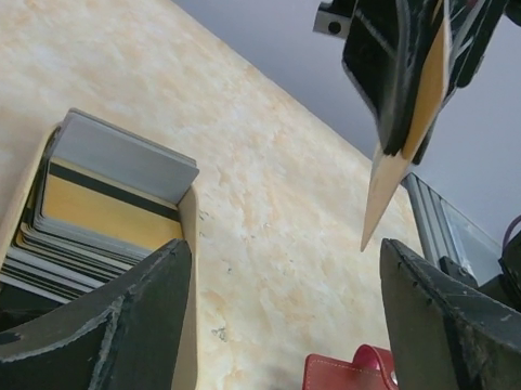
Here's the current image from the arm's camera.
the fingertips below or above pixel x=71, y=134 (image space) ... Below.
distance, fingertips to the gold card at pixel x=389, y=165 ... 1.8 in.
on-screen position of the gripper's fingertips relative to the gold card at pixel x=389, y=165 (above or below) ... Below.
